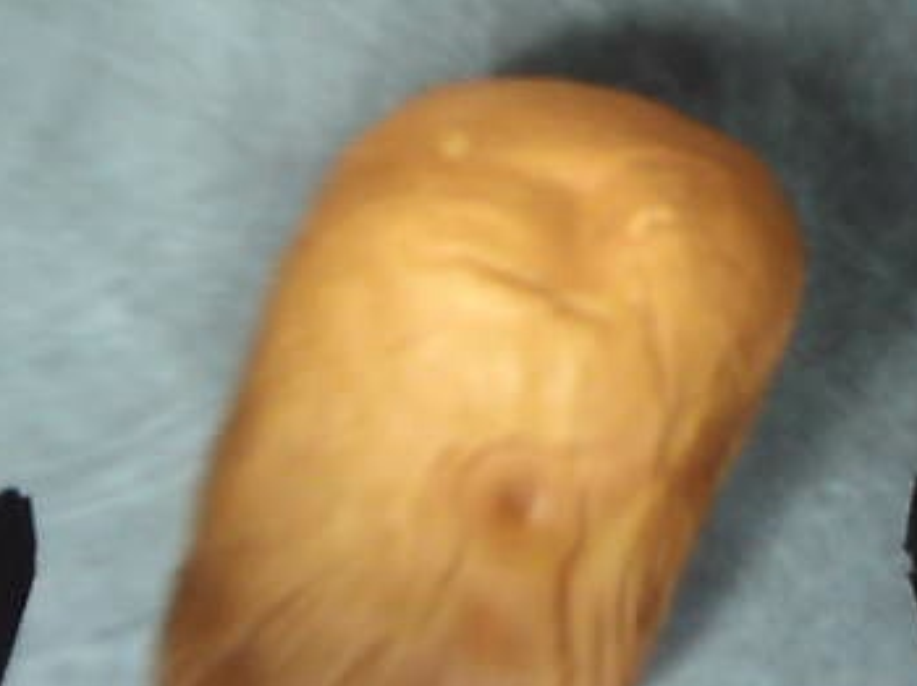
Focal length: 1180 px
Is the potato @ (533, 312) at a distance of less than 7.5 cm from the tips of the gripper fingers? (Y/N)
Y

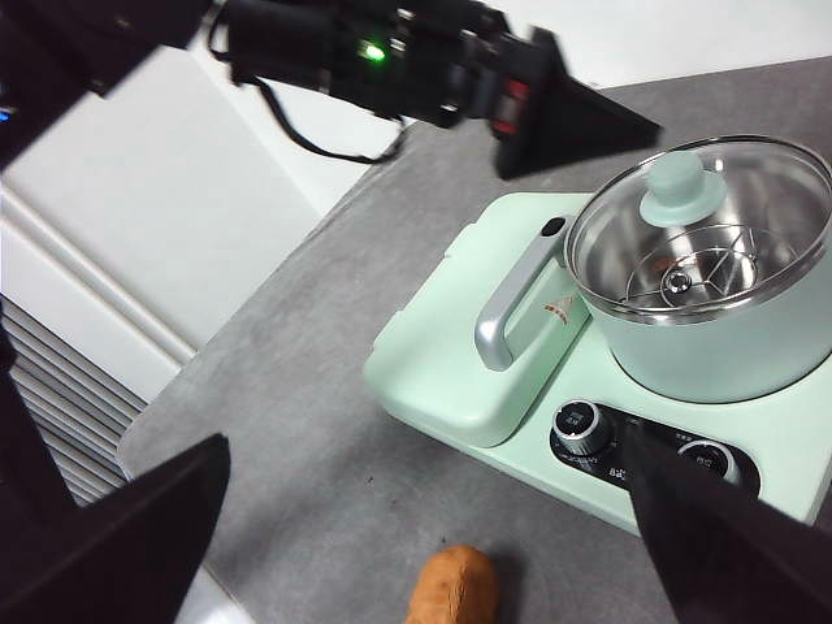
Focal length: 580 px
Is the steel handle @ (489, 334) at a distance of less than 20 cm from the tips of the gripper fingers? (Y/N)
N

